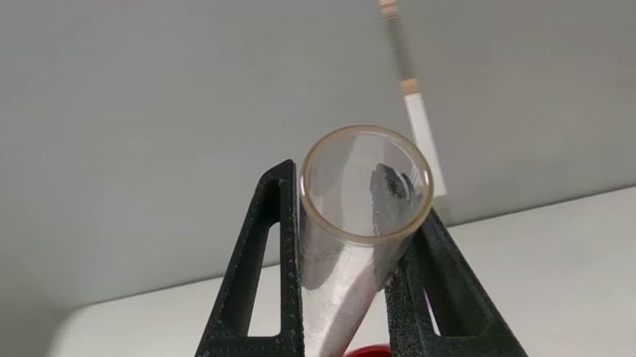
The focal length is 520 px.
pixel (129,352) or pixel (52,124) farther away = pixel (129,352)
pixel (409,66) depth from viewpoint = 33.6 centimetres
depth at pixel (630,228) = 38.5 centimetres
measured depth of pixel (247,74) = 34.0 centimetres
